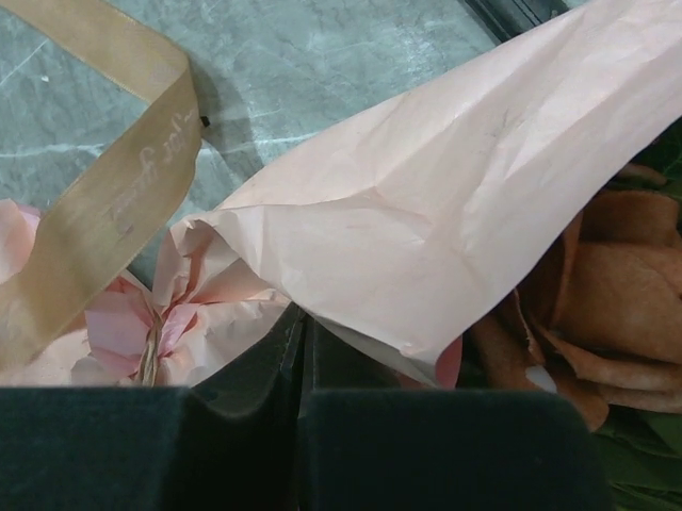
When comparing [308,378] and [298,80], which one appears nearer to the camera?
[308,378]

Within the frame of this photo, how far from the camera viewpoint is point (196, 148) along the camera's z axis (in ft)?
0.55

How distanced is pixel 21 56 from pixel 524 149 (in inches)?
8.87

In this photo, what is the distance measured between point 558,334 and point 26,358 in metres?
0.16

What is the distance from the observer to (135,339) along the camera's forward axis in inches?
5.98

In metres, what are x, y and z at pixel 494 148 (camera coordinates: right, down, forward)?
(0.036, -0.025, 0.108)

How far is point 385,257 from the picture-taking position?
106 millimetres

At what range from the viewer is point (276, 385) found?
8.0 centimetres

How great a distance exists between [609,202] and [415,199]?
0.149ft

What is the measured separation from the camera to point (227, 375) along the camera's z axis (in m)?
0.09

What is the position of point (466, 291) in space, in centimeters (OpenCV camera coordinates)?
(2.7, 0.8, 10.1)

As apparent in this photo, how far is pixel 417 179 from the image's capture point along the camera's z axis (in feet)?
0.38

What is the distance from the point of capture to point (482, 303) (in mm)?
100

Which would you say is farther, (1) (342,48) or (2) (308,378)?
(1) (342,48)

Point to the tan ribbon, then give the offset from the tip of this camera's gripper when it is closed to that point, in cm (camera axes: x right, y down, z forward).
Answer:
(132, 176), offset (-5.6, -4.3, -0.3)

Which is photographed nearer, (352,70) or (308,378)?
(308,378)

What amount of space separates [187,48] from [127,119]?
0.127 feet

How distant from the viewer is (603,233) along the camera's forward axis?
0.367 ft

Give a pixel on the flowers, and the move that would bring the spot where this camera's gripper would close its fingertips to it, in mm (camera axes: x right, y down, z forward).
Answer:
[628, 309], offset (73, -6, -48)
